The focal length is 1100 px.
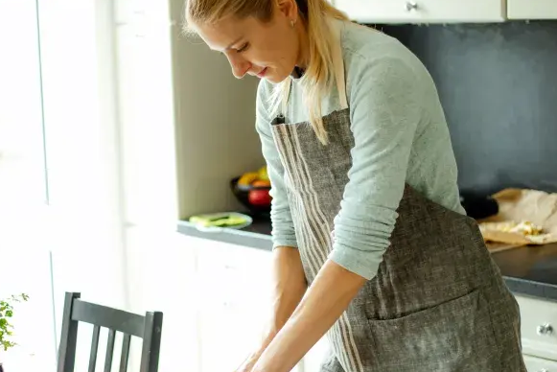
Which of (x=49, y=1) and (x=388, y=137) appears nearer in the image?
(x=388, y=137)

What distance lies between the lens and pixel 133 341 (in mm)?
3614

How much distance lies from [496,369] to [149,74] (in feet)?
6.13

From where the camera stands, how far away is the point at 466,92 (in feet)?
10.6

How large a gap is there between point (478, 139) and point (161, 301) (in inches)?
44.4

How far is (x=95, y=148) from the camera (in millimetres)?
3587

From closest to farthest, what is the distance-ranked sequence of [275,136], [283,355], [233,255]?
1. [283,355]
2. [275,136]
3. [233,255]

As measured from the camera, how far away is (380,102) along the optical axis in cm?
171

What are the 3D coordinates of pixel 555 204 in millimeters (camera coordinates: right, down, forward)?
(745, 51, 2995)

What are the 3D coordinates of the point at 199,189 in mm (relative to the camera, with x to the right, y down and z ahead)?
(-243, 10, 3409)

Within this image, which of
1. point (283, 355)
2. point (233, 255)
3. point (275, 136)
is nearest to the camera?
point (283, 355)

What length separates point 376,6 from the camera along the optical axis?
117 inches

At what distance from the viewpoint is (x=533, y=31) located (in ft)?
10.0

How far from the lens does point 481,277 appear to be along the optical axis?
6.21ft

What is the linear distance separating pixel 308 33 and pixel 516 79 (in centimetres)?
142

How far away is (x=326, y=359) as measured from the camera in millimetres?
2076

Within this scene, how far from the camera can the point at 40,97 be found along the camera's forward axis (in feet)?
11.8

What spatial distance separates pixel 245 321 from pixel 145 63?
0.88m

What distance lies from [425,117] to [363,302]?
0.35 metres

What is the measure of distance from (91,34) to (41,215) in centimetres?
61

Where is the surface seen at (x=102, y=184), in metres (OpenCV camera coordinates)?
(-0.58, 0.00, 3.61)

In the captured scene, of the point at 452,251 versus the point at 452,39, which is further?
the point at 452,39
